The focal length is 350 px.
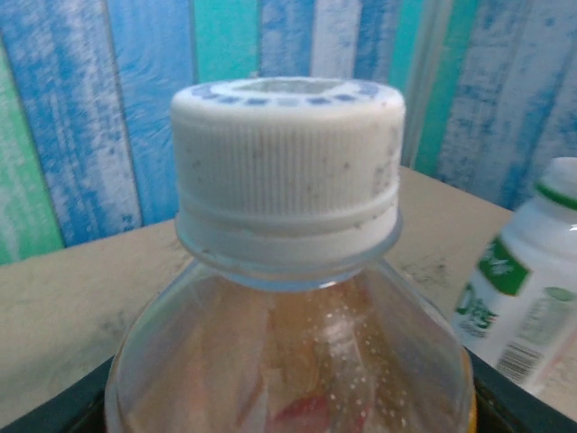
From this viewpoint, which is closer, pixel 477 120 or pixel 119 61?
pixel 119 61

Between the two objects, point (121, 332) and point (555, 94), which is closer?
point (121, 332)

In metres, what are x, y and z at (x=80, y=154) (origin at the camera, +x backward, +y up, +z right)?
(-0.402, 0.072, -0.241)

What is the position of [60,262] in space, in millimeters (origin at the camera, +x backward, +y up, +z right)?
(-392, -51, -258)

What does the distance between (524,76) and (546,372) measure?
21.10 inches

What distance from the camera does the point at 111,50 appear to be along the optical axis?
0.38m

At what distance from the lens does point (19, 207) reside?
15.14 inches

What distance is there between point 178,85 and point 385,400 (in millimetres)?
456

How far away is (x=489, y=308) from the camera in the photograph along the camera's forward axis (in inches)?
8.16

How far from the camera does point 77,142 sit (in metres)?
0.40

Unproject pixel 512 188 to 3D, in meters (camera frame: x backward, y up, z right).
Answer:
(-0.624, 0.052, 0.398)

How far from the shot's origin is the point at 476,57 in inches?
24.53

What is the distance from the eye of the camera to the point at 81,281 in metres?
0.37

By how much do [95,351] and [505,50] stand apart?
0.72m

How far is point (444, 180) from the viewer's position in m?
0.73

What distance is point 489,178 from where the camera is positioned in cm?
65.4

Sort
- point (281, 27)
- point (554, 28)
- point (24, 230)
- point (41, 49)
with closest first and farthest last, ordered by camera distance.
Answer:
point (41, 49) < point (24, 230) < point (281, 27) < point (554, 28)

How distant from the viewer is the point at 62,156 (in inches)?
15.39

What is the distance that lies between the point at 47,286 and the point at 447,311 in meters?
0.41

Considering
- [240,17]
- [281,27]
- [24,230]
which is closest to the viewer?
[24,230]

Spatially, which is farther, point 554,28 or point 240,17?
point 554,28

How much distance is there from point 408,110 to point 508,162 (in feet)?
0.71
